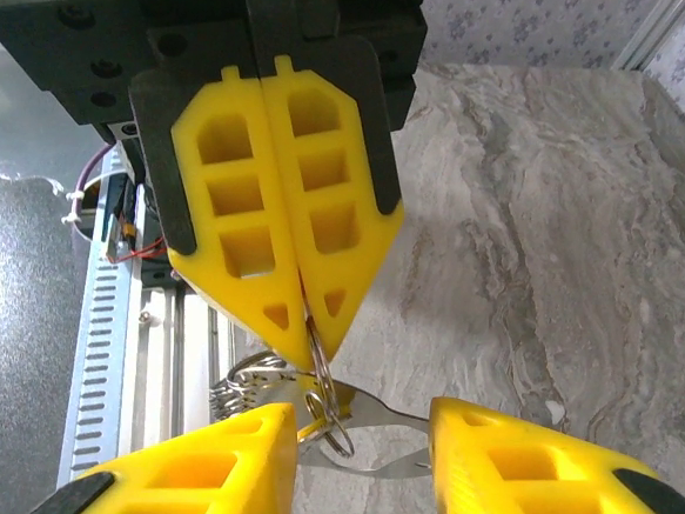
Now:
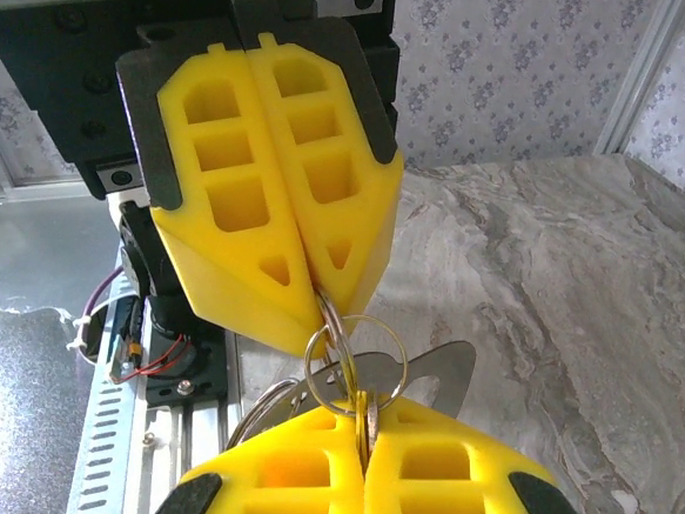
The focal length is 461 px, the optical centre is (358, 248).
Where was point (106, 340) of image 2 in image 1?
[100, 217]
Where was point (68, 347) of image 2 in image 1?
[63, 221]
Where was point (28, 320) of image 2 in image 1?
[21, 188]
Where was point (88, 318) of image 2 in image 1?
[81, 193]
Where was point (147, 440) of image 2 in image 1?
[143, 318]
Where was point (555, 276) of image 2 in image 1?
[542, 201]
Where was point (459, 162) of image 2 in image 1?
[472, 60]
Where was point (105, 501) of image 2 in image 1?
[107, 366]
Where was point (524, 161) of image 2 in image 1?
[539, 68]
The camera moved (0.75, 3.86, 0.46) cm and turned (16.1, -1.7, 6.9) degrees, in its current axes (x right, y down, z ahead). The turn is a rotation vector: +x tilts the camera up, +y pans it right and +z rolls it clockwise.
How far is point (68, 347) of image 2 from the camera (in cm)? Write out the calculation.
In image 1: (63, 221)
Lens distortion: small
With the camera's turn undone = (63, 221) rotated by (-16.1, 1.7, -6.9) degrees = (79, 387)
Disparity in y = 387 - 347 = 40 px
Pixels from centre = 387 - 248 = 139 px
Depth = (focal length * move down - pixels from centre * move ahead) / disparity = (461 * 3.86 - 139 * 0.46) / 40 = (1779.46 - 63.94) / 40 = 1715.52 / 40 = 42.9 cm
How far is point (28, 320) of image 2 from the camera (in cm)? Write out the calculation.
In image 1: (21, 188)
Lens distortion: small
With the camera's turn undone = (21, 188) rotated by (-16.1, 1.7, -6.9) degrees = (40, 358)
Disparity in y = 358 - 320 = 38 px
Pixels from centre = 358 - 248 = 110 px
Depth = (focal length * move down - pixels from centre * move ahead) / disparity = (461 * 3.86 - 110 * 0.46) / 38 = (1779.46 - 50.6) / 38 = 1728.86 / 38 = 45.5 cm
